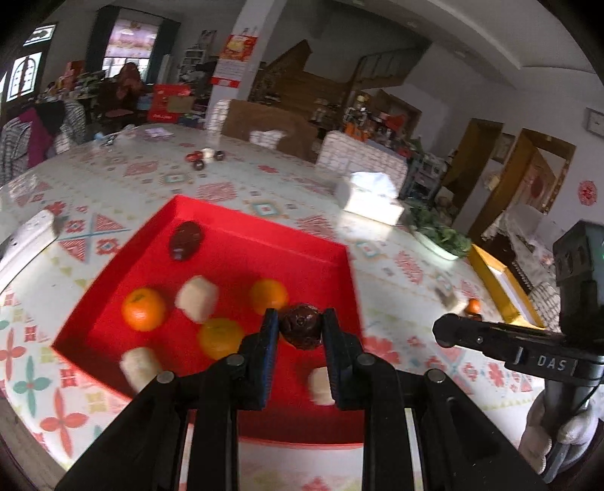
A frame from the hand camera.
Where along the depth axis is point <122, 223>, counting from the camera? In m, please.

Depth: 0.233 m.

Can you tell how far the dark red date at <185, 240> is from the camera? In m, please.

About 0.215 m from the camera.

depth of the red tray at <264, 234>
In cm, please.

28.7 cm, roughly.

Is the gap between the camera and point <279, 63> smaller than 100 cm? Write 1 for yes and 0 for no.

0

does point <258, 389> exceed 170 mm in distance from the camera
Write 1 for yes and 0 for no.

0

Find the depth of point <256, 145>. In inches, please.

Looks like 27.3 in.

